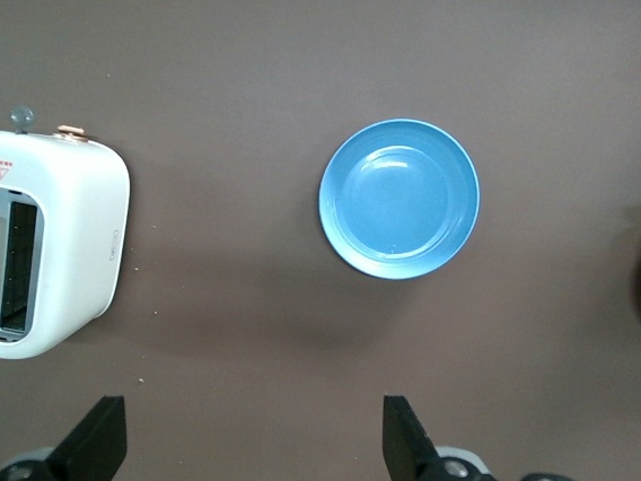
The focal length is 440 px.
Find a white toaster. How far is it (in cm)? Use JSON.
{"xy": [55, 189], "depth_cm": 40.4}
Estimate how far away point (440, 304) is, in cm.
58.6
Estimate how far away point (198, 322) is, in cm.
59.2
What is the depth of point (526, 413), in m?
0.61
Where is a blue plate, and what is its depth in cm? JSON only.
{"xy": [398, 189], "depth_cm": 55.5}
